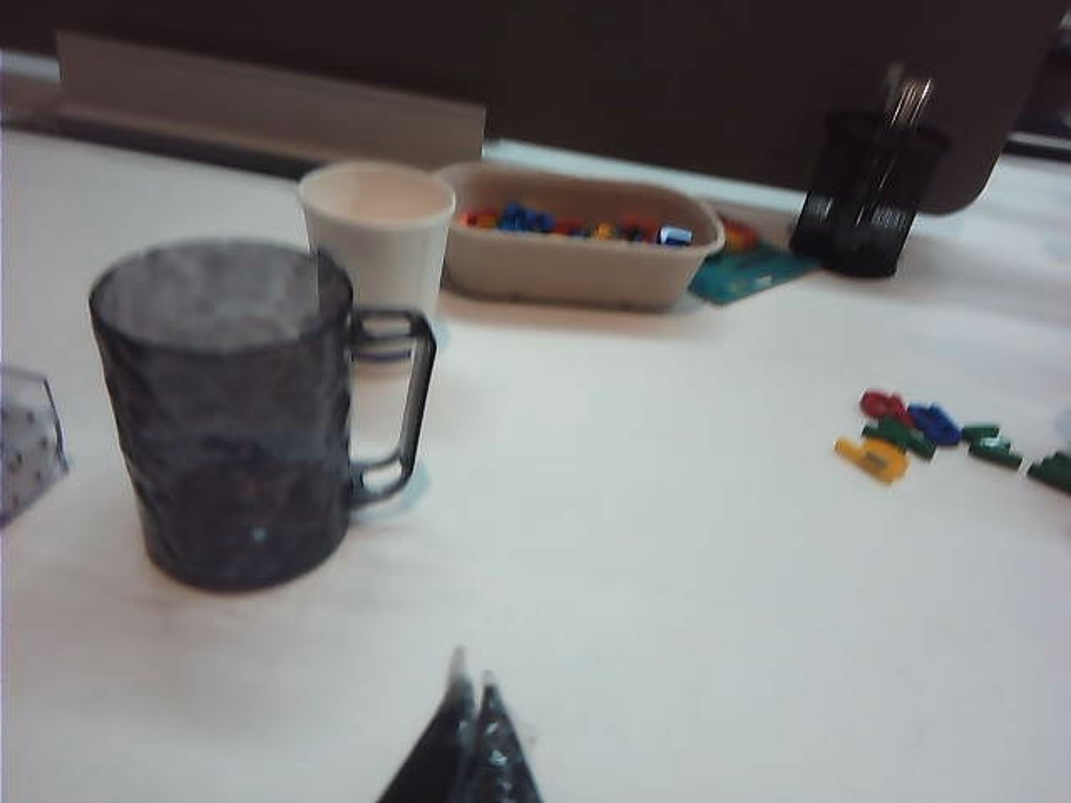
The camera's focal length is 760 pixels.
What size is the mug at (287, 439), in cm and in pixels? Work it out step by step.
Physical size ≈ 11.8 cm
Opposite edges: (242, 241), (316, 563)
Size in the image = sqrt((316 - 242)^2 + (563 - 241)^2) = 330 px
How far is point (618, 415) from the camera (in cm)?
38.8
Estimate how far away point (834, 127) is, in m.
0.563
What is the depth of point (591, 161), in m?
0.679
